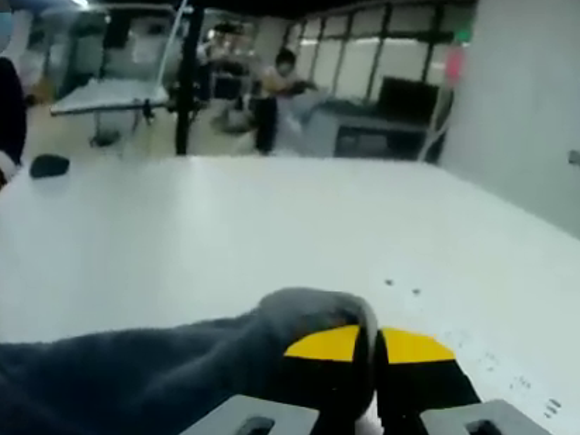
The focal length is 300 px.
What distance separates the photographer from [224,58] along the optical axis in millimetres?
4231

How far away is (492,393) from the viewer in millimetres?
178

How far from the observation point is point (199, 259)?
1.064 feet

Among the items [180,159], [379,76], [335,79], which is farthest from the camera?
[335,79]

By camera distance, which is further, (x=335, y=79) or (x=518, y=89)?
(x=335, y=79)

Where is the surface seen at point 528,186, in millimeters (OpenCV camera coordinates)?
(1869, -218, 1810)

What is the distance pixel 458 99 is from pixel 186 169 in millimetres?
2488

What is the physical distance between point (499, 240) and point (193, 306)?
1.654 ft

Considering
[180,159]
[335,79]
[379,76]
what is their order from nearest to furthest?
1. [180,159]
2. [379,76]
3. [335,79]

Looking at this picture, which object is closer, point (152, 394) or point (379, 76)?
point (152, 394)

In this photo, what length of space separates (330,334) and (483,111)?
103.64 inches

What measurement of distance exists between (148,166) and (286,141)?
2.123 metres

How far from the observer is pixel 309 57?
17.283 ft

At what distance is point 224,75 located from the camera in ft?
14.304

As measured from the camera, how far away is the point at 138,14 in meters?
3.949

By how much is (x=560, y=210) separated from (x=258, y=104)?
295.7 cm

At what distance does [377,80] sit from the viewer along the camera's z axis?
3905 mm

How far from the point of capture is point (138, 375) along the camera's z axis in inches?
6.40

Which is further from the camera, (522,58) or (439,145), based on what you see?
(439,145)

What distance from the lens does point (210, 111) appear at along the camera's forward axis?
14.483 feet

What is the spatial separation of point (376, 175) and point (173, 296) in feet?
1.880

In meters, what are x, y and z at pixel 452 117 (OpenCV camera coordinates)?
(1.409, -0.886, 2.247)

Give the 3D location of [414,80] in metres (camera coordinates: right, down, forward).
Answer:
(1.456, -1.668, 3.125)
